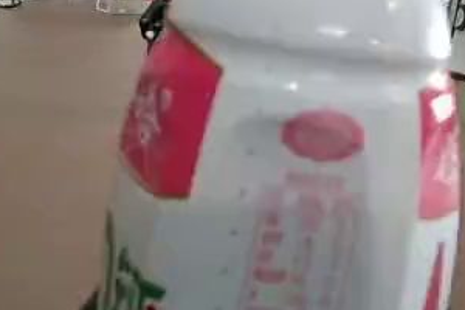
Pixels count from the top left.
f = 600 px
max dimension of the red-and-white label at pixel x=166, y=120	1 inch
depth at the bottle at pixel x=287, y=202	3 inches
